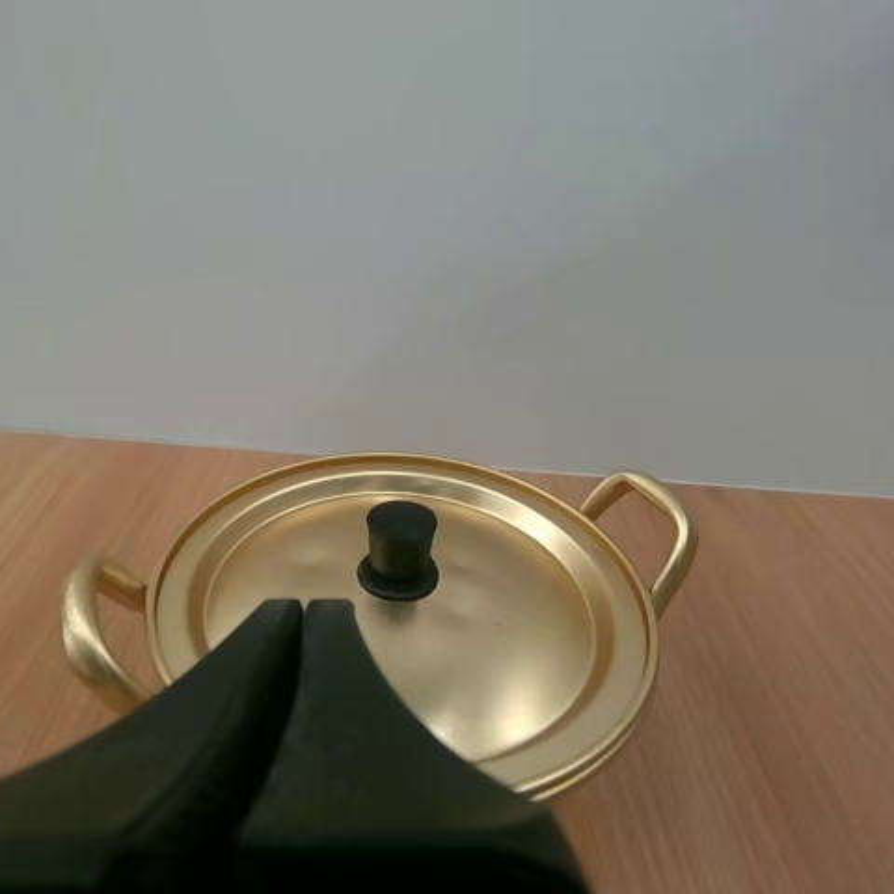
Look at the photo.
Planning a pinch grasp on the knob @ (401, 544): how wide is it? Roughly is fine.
Around 2 centimetres
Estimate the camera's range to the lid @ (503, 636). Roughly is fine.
Around 21 centimetres
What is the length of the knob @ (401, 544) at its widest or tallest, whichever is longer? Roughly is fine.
Around 3 centimetres
